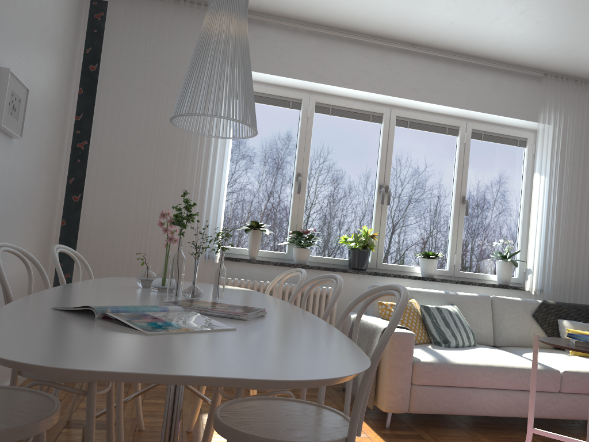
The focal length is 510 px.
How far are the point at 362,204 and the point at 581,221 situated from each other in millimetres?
2011

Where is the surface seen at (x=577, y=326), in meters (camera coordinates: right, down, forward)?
(2.26, 0.77, 4.08)

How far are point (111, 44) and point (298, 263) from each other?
2.21m

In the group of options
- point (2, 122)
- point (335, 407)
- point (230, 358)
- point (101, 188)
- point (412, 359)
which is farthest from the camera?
point (101, 188)

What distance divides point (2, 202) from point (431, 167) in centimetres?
350

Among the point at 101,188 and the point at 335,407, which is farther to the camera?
the point at 101,188

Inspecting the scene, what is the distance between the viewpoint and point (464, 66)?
14.9 feet

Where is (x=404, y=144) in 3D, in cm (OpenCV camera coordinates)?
(100, -78, 466)

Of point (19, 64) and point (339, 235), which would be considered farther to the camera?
point (339, 235)

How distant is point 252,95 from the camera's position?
5.55 feet

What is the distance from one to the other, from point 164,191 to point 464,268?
110 inches

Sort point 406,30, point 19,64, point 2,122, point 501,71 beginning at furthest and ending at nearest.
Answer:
point 501,71, point 406,30, point 19,64, point 2,122

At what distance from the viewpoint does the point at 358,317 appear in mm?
1630

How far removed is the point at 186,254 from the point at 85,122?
1.25m

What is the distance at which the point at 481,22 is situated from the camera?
3889mm

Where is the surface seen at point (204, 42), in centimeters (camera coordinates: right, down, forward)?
(-29, -60, 164)

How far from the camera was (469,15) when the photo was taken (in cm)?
380

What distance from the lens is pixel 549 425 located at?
11.7ft

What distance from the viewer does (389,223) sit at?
4.61 meters

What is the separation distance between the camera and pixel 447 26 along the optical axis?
400cm

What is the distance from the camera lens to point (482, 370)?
3211 millimetres

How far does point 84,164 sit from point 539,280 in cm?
393
